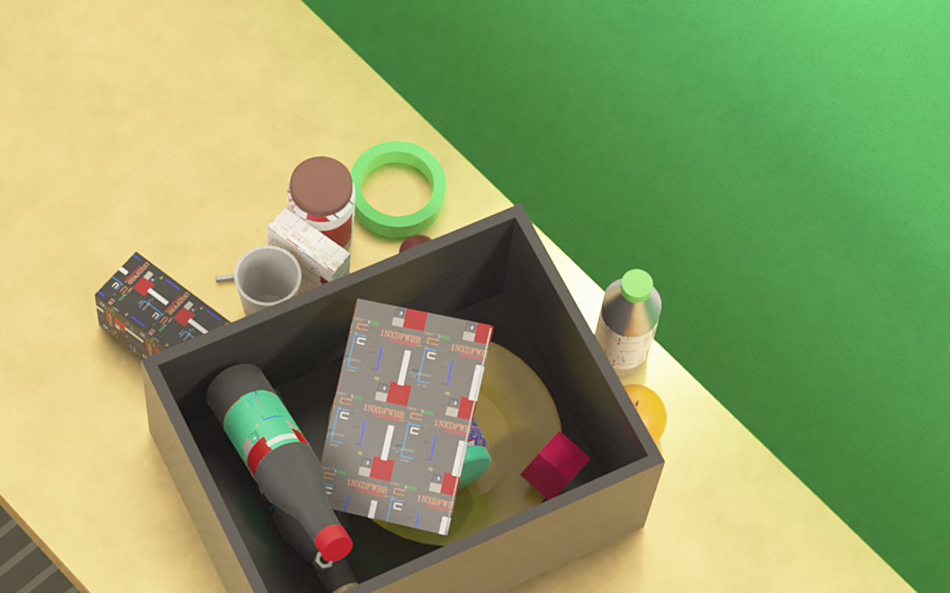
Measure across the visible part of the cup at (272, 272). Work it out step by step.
Actual span ≈ 6.9 cm
Opposite edges: (236, 287), (297, 262)
Span in the image = √((297 - 236)² + (287 - 262)²) = 66 px
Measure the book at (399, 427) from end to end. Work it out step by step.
Actual span ≈ 19.9 cm
Opposite edges: (379, 519), (425, 312)
Span in the image = √((425 - 379)² + (519 - 312)²) = 212 px
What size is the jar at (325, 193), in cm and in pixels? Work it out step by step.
Actual span ≈ 7.4 cm
Opposite edges: (293, 170), (353, 213)
Span in the image = √((353 - 293)² + (213 - 170)²) = 74 px
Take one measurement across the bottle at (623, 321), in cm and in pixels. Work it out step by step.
Actual span ≈ 5.7 cm
Opposite edges: (599, 315), (655, 329)
Span in the image = √((655 - 599)² + (329 - 315)²) = 58 px
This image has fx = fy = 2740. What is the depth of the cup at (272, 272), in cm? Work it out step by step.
Depth = focal length · actual span / span in the image = 2740 · 6.9 / 66 = 286.5 cm
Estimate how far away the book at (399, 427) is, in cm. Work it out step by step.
Depth = focal length · actual span / span in the image = 2740 · 19.9 / 212 = 257.2 cm
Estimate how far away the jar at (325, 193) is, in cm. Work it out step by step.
Depth = focal length · actual span / span in the image = 2740 · 7.4 / 74 = 274.0 cm
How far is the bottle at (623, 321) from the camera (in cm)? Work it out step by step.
Depth = focal length · actual span / span in the image = 2740 · 5.7 / 58 = 269.3 cm
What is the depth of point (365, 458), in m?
2.58
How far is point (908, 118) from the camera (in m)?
2.69
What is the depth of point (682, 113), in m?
3.06
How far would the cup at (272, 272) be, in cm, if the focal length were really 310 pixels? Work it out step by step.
Depth = focal length · actual span / span in the image = 310 · 6.9 / 66 = 32.4 cm
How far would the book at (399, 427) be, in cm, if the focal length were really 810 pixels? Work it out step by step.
Depth = focal length · actual span / span in the image = 810 · 19.9 / 212 = 76.0 cm
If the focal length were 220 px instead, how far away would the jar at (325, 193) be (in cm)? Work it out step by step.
Depth = focal length · actual span / span in the image = 220 · 7.4 / 74 = 22.0 cm
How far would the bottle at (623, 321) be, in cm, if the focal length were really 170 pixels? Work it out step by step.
Depth = focal length · actual span / span in the image = 170 · 5.7 / 58 = 16.7 cm
